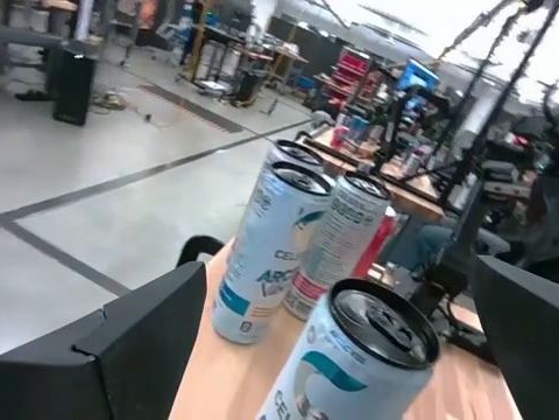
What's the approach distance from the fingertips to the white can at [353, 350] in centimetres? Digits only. 2.5
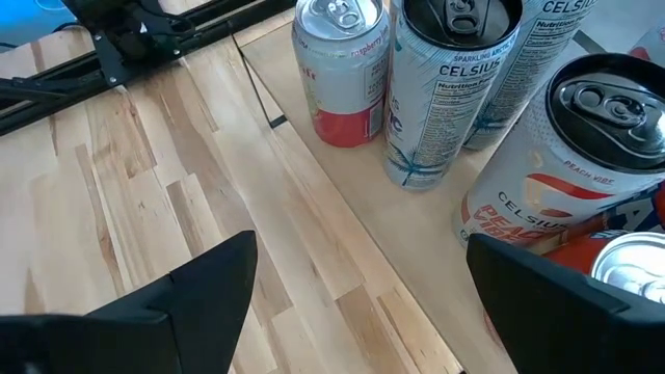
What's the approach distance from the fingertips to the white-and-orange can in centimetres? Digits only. 2.8
